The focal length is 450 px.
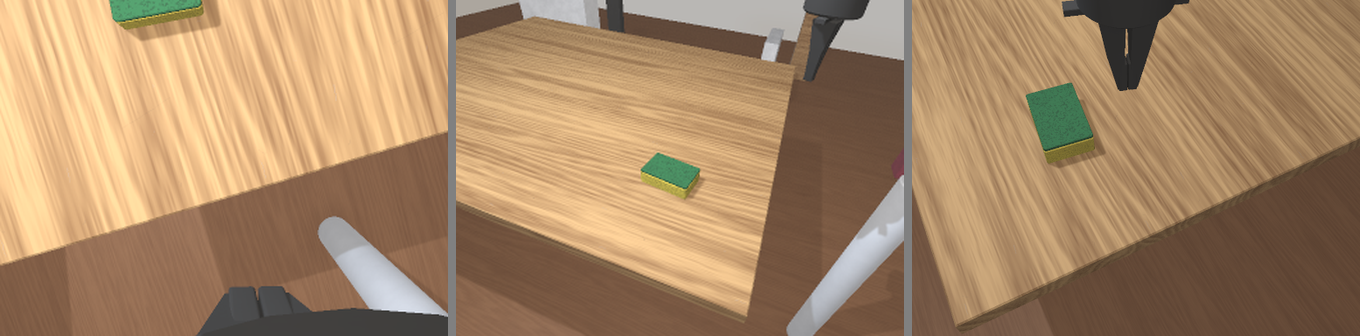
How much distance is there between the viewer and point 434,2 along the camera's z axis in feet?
1.27

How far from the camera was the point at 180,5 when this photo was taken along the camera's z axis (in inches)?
14.06

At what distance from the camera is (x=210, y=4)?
0.39 m

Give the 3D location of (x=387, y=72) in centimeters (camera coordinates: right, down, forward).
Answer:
(14.3, -8.4, 39.5)

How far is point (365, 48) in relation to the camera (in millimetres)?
393

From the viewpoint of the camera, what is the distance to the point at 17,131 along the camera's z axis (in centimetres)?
40.7

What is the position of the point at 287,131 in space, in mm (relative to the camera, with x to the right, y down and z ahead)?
(56, -33, 402)

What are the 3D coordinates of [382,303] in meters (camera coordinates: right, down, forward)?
(0.259, 0.222, 0.752)

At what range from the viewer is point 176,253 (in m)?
1.30

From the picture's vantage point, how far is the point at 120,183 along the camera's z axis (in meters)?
0.41

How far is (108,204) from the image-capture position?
1.354ft

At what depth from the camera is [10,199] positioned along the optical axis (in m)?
0.41
